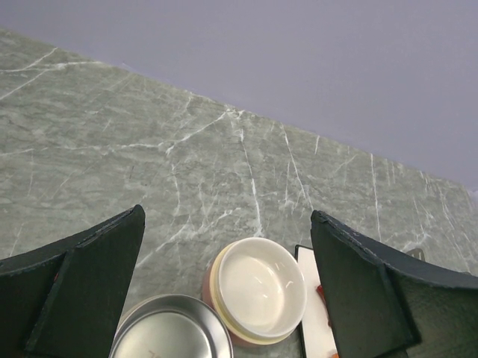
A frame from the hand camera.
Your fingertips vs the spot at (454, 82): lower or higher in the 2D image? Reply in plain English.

In the 2D image, the fingertips appear lower than the spot at (454, 82).

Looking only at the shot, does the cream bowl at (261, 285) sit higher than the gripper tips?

No.

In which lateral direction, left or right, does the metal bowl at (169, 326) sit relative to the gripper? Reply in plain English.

Relative to the end effector, the metal bowl at (169, 326) falls on the left.

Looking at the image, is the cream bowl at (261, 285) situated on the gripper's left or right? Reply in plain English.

Relative to the gripper, the cream bowl at (261, 285) is on the right.

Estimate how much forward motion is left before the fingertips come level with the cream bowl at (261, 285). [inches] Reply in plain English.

The remaining forward travel before the fingers are even with the cream bowl at (261, 285) is 2.0 inches.

